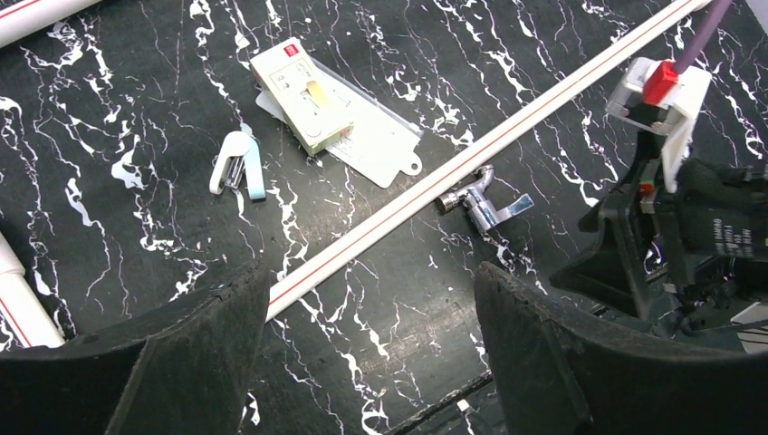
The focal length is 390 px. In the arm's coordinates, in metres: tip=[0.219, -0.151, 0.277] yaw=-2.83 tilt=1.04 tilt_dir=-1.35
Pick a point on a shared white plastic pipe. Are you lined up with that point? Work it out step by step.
Shared white plastic pipe: pixel (24, 316)
Going straight down, the gripper lands at: (332, 278)
Offset right in the picture ≈ -0.270 m
Offset up in the picture ≈ -0.037 m
Picture right, in the arm's axes = (cos(yaw), sin(yaw)) = (cos(-2.83), sin(-2.83)) = (-0.952, -0.307)
Picture up, in the arm's axes = (-sin(yaw), cos(yaw)) = (0.307, -0.952)
Move = offset right × picture right + offset up × picture up = -0.270 × (-0.952, -0.307) + (-0.037) × (0.307, -0.952) = (0.246, 0.118) m
Goal = tip + move = (0.219, -0.151) + (0.246, 0.118) = (0.465, -0.033) m
Distance to move = √(0.246² + 0.118²) = 0.273 m
Lined up (within 0.02 m)? 0.273 ≥ 0.02, so no
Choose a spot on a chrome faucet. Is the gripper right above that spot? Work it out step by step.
Chrome faucet: pixel (486, 217)
Going straight down, the gripper lands at: (332, 278)
Offset right in the picture ≈ 0.160 m
Offset up in the picture ≈ 0.065 m
Picture right, in the arm's axes = (cos(yaw), sin(yaw)) = (cos(-2.83), sin(-2.83)) = (-0.952, -0.307)
Picture up, in the arm's axes = (-sin(yaw), cos(yaw)) = (0.307, -0.952)
Move = offset right × picture right + offset up × picture up = 0.160 × (-0.952, -0.307) + 0.065 × (0.307, -0.952) = (-0.132, -0.111) m
Goal = tip + move = (0.219, -0.151) + (-0.132, -0.111) = (0.087, -0.262) m
Distance to move = √((-0.132)² + (-0.111)²) = 0.172 m
Lined up (within 0.02 m)? 0.172 ≥ 0.02, so no
